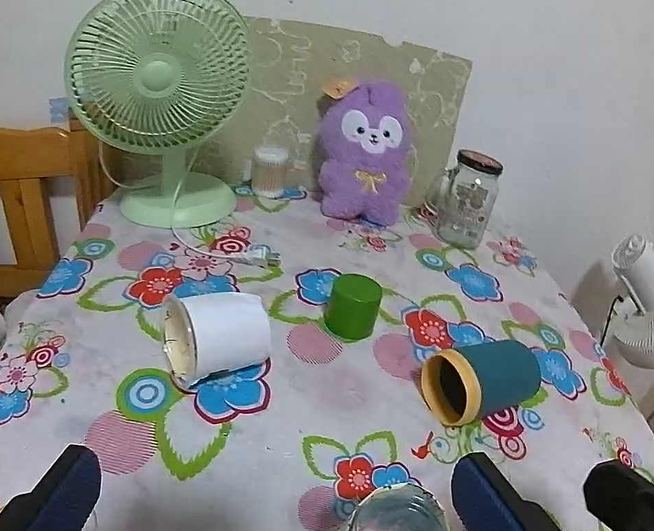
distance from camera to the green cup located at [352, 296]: 16 in
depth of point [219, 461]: 11 in
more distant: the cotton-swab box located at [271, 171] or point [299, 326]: the cotton-swab box located at [271, 171]
